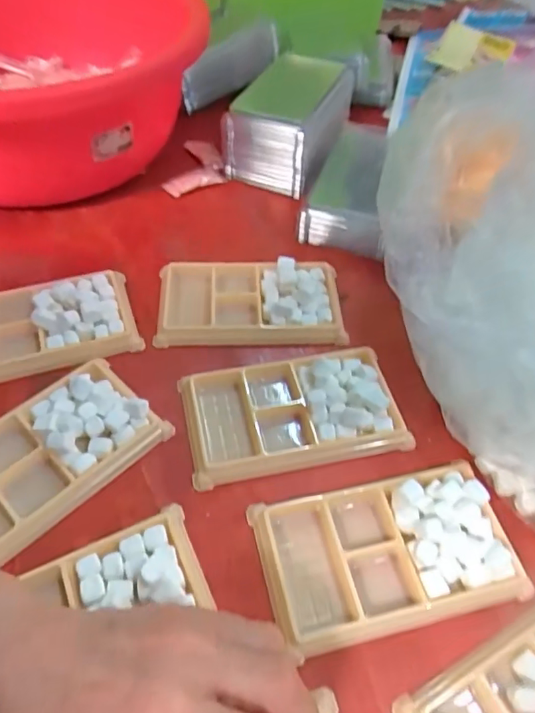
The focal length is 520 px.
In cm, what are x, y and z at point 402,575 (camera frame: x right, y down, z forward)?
(7.1, 11.6, 27.4)

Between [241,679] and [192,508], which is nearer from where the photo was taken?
[241,679]

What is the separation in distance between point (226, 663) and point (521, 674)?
15.0 cm

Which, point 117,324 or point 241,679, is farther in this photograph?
point 117,324

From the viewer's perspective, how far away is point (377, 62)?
0.579 m

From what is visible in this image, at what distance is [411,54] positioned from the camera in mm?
596

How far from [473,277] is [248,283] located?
166 millimetres

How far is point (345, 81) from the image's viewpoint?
1.527 ft

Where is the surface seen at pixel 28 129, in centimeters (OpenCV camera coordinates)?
(-15.8, -15.0, 34.6)

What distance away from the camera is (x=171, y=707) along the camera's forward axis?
0.576 ft

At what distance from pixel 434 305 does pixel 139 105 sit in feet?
0.841

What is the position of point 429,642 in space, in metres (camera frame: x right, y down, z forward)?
(0.081, 0.144, 0.262)

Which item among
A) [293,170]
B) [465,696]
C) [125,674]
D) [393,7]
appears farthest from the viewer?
[393,7]

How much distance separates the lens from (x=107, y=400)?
32.0 cm

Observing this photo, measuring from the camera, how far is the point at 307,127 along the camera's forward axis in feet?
1.407

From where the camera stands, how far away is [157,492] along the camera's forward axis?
303 millimetres

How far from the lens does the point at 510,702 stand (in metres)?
0.242

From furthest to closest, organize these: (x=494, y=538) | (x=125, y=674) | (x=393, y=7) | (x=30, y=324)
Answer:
(x=393, y=7) > (x=30, y=324) > (x=494, y=538) > (x=125, y=674)

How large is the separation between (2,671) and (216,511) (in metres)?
0.129

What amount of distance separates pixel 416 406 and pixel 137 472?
180mm

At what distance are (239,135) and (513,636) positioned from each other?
401 millimetres

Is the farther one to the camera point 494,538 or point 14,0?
point 14,0

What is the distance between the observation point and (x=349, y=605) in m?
0.263
